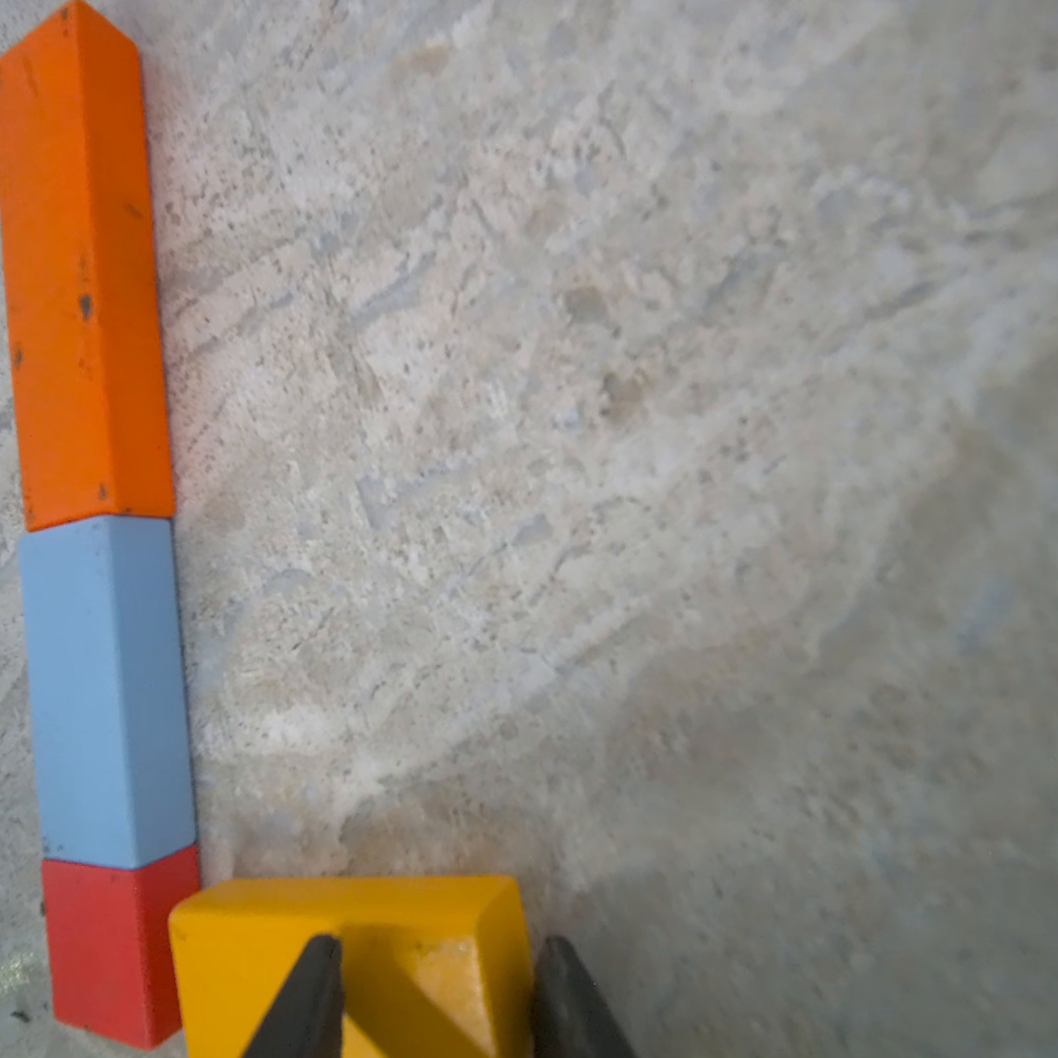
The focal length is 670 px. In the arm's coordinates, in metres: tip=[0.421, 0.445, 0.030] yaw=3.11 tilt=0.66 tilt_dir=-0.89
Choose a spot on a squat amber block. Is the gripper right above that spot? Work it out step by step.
Squat amber block: pixel (256, 957)
Where the gripper would land: (449, 973)
Gap right in the picture: about -0.030 m
Gap up in the picture: about -0.001 m
Picture right, in the arm's axes = (cos(yaw), sin(yaw)) = (cos(3.11), sin(3.11)) = (-1.000, 0.032)
Picture up, in the arm's axes = (-sin(yaw), cos(yaw)) = (-0.032, -1.000)
Move = gap right * picture right + gap up * picture up = -0.030 * (-1.000, 0.032) + (-0.001) * (-0.032, -1.000) = (0.030, 0.000) m
Target = tip + move = (0.421, 0.445) + (0.030, 0.000) = (0.451, 0.445) m
Length of the move = sqrt(0.030^2 + 0.000^2) = 0.030 m
Lined up (within 0.02 m)? 0.030 >= 0.02, so no
